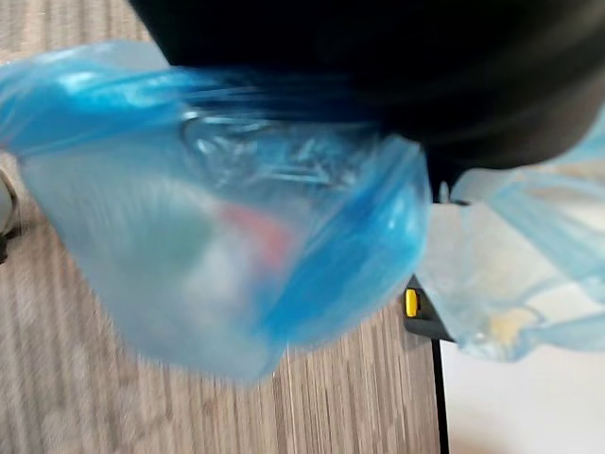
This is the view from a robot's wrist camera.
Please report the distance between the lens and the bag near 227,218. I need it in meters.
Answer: That's 0.110 meters.
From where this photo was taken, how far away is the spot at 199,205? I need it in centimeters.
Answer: I'd say 11.2 centimeters.
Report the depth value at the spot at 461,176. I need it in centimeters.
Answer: It's 7.7 centimeters away.
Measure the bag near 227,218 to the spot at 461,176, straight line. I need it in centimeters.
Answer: Somewhere around 8.0 centimeters.
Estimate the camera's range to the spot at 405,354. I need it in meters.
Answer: Somewhere near 1.470 meters.
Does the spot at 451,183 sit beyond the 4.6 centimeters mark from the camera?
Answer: Yes.
